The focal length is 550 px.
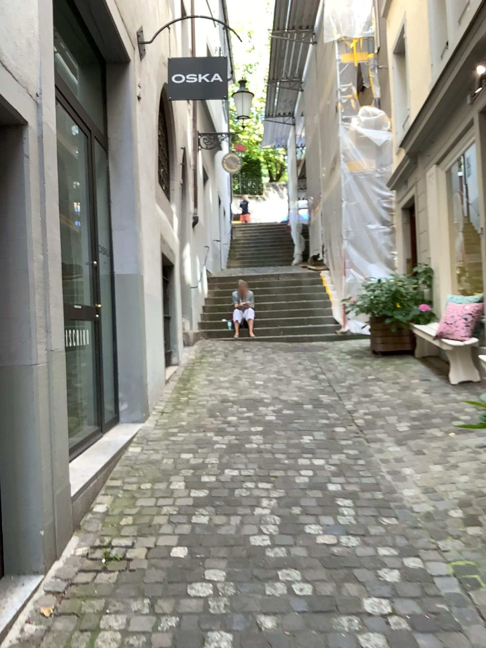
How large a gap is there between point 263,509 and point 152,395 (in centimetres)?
215

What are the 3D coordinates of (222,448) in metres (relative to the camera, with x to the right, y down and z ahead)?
(-0.15, 0.91, 3.92)

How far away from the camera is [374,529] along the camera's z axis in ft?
8.87

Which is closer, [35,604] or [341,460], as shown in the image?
[35,604]

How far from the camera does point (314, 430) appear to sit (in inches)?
169

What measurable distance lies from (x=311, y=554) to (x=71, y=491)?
47.6 inches

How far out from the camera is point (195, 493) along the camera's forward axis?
312cm

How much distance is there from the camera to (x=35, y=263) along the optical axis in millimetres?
2369

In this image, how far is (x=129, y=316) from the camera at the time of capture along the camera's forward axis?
186 inches

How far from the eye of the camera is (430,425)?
4.23m

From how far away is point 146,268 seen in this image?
4.88 m

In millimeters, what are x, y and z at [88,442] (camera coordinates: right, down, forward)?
(-1066, 829, 3740)

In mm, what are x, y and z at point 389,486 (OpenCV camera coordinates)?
(854, 960, 3195)

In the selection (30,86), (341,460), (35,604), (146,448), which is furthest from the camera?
(146,448)

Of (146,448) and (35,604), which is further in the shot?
(146,448)

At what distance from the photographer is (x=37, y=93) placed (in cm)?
243

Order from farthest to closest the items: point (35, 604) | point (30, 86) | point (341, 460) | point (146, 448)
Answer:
point (146, 448) → point (341, 460) → point (30, 86) → point (35, 604)

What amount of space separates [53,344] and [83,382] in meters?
1.75

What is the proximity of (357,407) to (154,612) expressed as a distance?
3.18m

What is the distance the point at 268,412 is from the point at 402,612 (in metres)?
2.85

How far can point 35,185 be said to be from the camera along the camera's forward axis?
2396mm

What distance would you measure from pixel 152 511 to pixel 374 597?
1.26 m
